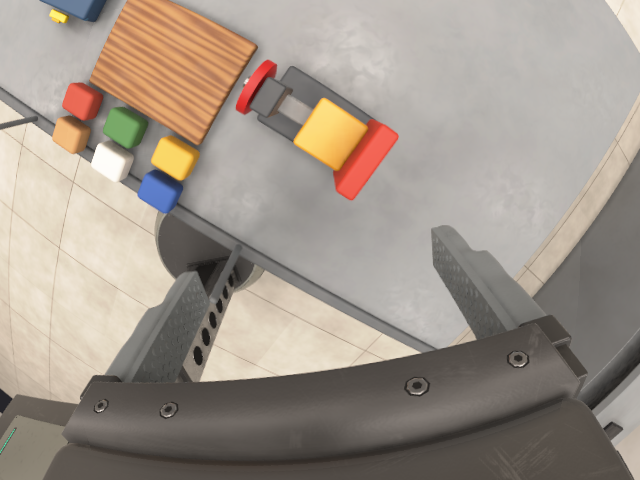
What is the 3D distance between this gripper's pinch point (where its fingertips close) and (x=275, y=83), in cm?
32.5

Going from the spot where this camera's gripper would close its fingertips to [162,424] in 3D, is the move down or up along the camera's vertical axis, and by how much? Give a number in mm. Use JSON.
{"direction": "down", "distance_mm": 24}

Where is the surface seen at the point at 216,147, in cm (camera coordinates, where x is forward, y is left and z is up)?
(60.4, 20.0, 17.9)

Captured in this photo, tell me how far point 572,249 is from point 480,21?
1.797m

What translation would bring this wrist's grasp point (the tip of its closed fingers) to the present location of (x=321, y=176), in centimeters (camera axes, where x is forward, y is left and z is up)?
(47.8, -0.6, 13.5)

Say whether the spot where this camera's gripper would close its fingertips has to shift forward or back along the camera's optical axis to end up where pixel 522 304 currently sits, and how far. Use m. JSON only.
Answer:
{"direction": "back", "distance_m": 0.069}

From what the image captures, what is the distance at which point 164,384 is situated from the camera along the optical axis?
0.066m

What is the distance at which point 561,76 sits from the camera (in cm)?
52.4

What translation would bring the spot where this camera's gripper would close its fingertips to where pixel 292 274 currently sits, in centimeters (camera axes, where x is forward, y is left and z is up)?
(55.8, 5.6, -6.1)

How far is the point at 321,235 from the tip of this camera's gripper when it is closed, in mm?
530

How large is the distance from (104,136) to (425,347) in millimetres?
917

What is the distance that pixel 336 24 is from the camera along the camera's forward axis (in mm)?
509

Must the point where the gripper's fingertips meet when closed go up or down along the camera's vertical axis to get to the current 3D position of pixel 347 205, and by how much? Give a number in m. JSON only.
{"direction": "up", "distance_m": 0.082}

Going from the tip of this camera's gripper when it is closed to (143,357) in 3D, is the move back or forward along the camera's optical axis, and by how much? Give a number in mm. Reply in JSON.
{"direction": "back", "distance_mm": 56}

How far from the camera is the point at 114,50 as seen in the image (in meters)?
0.493

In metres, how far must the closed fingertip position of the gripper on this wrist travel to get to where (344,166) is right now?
0.331

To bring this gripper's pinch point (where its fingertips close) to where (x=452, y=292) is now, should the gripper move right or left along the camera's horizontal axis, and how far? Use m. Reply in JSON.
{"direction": "right", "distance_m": 0.055}

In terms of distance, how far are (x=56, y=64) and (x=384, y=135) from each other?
73.1cm

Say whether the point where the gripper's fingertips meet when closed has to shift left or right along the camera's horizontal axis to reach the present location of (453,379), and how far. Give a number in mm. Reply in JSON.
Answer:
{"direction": "right", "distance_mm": 27}

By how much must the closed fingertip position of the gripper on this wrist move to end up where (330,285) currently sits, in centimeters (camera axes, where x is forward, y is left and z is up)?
(57.9, -2.6, -8.8)
